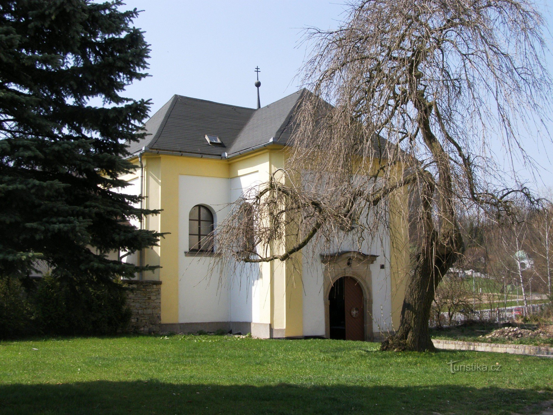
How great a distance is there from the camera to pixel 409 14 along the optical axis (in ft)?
27.8

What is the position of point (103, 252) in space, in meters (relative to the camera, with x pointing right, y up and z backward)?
(-2.52, -0.65, -7.58)

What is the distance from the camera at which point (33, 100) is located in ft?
20.8

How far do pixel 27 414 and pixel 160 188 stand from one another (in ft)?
39.3

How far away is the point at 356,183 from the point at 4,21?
18.5 ft

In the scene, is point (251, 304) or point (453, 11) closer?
point (453, 11)

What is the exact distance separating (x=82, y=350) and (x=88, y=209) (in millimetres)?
6834

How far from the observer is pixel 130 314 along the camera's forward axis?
16719 mm

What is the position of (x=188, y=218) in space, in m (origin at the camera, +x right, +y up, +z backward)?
(-3.09, -0.39, -18.38)

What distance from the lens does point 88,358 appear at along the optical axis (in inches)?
437

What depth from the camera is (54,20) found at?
6672mm

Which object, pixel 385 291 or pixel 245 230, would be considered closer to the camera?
pixel 245 230

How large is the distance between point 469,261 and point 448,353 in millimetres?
2812

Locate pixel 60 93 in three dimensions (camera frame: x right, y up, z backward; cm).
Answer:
(-298, 158, -720)

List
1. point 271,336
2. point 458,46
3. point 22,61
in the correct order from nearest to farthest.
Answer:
1. point 22,61
2. point 458,46
3. point 271,336

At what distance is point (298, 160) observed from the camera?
32.6ft

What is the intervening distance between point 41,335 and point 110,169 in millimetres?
9731

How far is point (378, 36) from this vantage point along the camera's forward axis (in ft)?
28.5

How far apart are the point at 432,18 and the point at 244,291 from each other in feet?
39.6

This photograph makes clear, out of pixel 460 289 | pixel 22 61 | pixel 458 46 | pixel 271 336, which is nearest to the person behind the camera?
pixel 22 61

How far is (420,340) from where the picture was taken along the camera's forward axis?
11.4 meters

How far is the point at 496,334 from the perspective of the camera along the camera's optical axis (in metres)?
17.1

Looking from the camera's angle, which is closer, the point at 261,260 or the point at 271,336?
the point at 261,260
